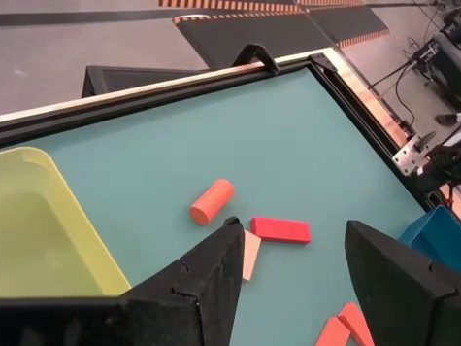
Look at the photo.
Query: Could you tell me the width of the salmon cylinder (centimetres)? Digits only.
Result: 3.2
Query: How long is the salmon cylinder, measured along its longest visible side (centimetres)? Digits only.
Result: 6.9
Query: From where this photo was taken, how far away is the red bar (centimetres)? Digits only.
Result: 43.5
